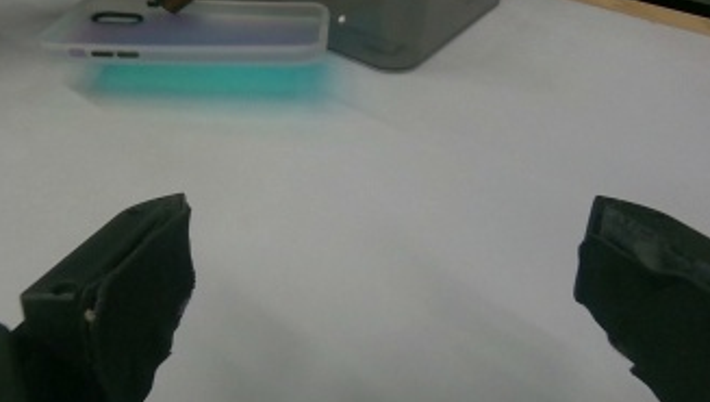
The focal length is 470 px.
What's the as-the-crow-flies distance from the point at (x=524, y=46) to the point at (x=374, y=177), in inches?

approximately 7 in

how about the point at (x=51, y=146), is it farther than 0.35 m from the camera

no

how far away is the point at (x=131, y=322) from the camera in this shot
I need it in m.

approximately 0.07 m

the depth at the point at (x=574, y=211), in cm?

approximately 21 cm

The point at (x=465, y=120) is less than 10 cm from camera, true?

no

